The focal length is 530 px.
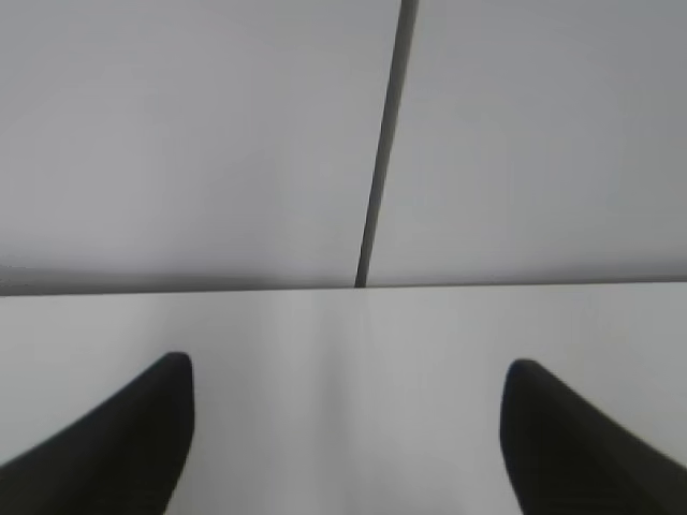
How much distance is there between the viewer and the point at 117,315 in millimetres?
370

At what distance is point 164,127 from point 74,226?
0.112 metres

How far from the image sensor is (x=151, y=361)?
352mm

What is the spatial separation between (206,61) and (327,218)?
0.128 meters

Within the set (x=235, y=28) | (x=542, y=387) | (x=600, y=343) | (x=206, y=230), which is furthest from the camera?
(x=600, y=343)

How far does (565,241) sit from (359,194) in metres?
0.168

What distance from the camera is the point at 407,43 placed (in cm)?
24.3

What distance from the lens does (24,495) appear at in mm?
67

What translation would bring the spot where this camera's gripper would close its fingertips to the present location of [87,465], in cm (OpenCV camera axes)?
(-3.8, 0.0, -4.5)

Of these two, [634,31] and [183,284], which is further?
[183,284]

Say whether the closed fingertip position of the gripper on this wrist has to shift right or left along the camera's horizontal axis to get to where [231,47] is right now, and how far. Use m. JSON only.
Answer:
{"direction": "left", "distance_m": 0.053}

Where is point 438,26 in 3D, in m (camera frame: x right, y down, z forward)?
(0.042, -0.095, 0.236)

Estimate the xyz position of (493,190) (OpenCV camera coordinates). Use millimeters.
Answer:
(94, -31, 331)

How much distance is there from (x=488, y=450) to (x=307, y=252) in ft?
0.564

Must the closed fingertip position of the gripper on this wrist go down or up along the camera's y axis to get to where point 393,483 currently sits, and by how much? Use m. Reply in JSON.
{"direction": "down", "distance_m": 0.113}

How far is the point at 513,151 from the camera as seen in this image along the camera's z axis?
305 millimetres

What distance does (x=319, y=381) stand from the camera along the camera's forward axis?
0.351 metres

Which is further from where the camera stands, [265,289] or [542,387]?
[265,289]

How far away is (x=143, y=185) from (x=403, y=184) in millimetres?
152

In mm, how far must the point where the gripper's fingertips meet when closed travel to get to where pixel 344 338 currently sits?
254

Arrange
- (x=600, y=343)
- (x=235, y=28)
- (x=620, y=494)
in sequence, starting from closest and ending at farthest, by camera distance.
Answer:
(x=620, y=494)
(x=235, y=28)
(x=600, y=343)

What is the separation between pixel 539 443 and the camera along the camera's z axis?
0.100m

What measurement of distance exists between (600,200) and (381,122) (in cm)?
17.0

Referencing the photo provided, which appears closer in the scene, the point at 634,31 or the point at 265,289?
the point at 634,31

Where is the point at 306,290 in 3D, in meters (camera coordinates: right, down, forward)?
(-0.028, 0.038, 0.395)

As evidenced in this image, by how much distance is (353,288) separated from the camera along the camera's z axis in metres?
0.408

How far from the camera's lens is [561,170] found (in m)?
0.323
